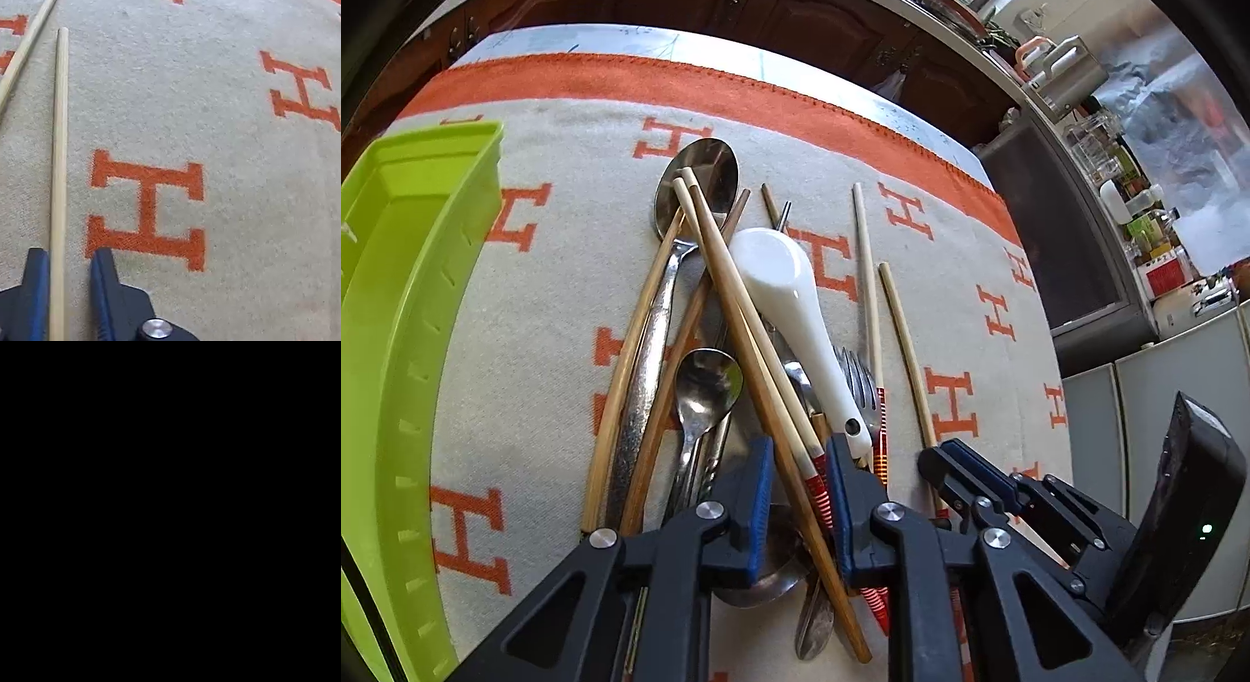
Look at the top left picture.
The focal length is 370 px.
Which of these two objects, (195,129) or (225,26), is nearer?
(195,129)

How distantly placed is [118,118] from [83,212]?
0.045 meters

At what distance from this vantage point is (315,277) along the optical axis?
145 millimetres

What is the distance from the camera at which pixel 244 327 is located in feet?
0.424

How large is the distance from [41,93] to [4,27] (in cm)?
5.2

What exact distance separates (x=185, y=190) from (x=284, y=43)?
0.121m

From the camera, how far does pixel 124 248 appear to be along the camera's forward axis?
132mm

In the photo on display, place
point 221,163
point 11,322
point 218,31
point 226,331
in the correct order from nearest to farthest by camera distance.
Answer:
1. point 11,322
2. point 226,331
3. point 221,163
4. point 218,31

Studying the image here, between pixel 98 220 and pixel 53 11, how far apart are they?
12.0cm

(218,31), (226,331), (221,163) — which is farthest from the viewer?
(218,31)

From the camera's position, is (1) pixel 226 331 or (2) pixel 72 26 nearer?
(1) pixel 226 331

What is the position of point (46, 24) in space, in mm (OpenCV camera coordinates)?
(-62, -78, 173)

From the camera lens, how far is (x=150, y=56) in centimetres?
17.6

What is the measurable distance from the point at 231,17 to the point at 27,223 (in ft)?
0.542

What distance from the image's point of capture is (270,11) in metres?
0.218

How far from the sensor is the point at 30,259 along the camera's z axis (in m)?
0.106

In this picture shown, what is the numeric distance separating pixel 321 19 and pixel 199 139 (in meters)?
0.154

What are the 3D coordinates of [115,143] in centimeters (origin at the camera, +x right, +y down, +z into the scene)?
(-2.3, -1.1, 15.0)

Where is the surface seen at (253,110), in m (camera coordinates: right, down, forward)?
(0.042, -0.029, 0.175)

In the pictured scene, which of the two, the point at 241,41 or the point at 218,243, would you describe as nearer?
the point at 218,243

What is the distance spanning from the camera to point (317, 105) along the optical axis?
0.188 m

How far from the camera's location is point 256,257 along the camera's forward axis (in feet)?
0.467

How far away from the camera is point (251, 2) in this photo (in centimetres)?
21.8
